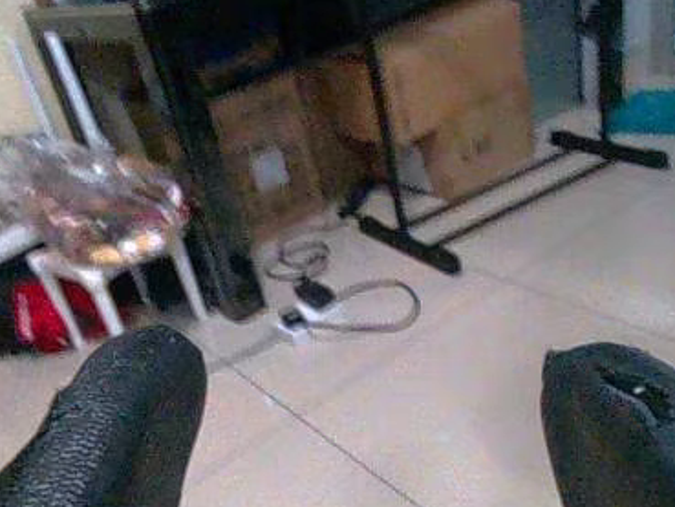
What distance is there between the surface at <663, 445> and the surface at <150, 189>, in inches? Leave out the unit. 57.1
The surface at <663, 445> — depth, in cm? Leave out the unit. 7.2
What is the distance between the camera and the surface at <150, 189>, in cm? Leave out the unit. 146.0
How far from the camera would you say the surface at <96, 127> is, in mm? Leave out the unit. 1688
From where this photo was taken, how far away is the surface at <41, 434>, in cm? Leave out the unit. 7.0
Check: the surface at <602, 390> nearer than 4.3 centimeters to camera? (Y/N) N
